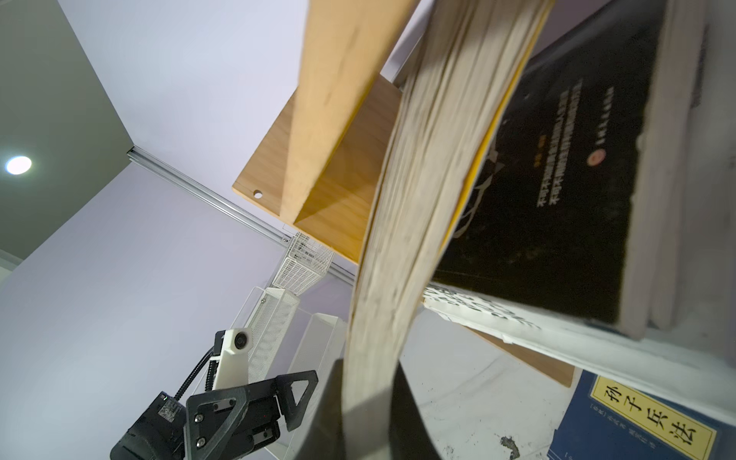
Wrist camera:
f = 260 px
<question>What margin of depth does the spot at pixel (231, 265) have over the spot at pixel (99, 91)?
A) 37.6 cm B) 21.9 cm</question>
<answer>B) 21.9 cm</answer>
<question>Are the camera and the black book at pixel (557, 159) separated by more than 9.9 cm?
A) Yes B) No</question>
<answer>A) Yes</answer>
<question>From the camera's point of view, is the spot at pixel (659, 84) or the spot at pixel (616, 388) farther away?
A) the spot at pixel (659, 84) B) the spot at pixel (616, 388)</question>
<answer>B) the spot at pixel (616, 388)</answer>
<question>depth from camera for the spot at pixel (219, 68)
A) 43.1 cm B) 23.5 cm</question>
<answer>A) 43.1 cm</answer>
